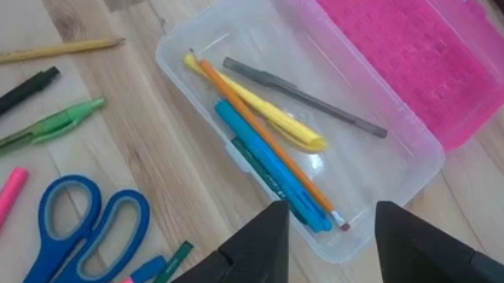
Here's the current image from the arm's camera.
Q1. Which gripper side, right or left, should face the scissors for a sideways push, as the camera sees it?
A1. Left

Q2. Should a hand pushing the scissors toward the gripper rest on its right side, camera's view?
A2. No

